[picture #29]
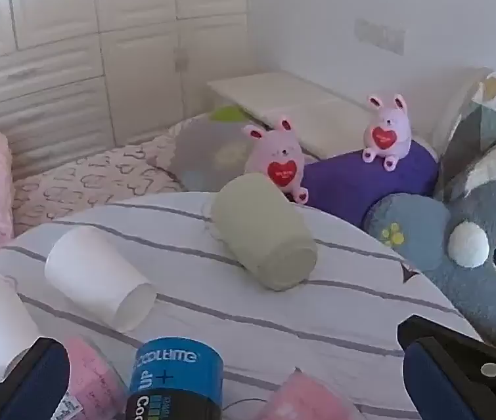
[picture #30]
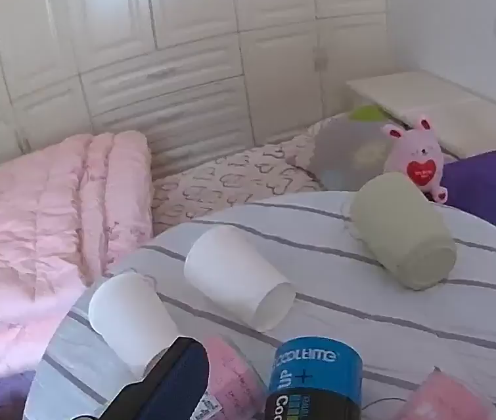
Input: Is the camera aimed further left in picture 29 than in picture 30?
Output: No
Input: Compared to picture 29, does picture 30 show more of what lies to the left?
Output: Yes
